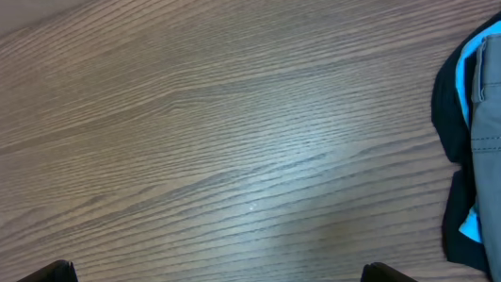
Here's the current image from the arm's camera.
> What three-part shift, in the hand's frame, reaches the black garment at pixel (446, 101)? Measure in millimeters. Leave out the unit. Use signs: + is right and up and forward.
202, 12, 198
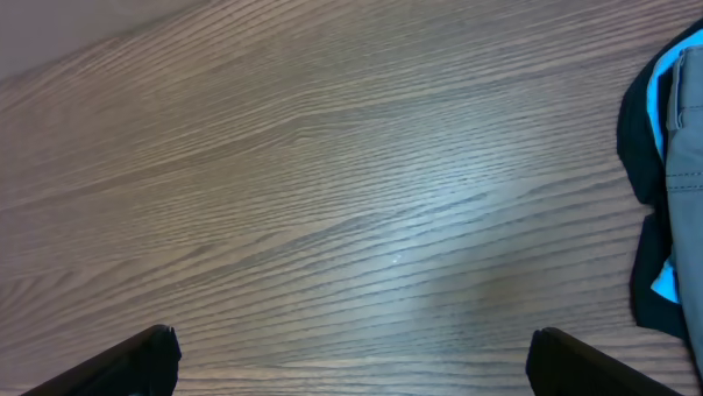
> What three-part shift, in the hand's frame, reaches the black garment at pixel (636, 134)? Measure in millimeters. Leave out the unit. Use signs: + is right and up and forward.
202, 8, 196
